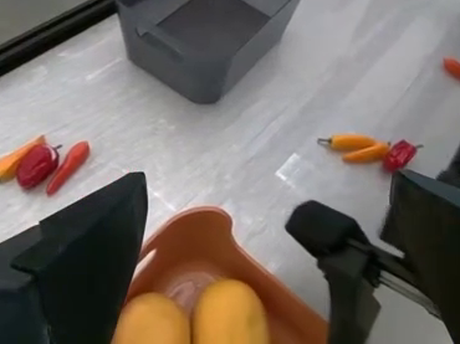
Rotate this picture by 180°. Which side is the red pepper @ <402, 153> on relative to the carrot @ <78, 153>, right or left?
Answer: Left
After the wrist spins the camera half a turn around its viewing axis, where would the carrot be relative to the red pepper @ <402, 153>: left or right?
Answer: Right
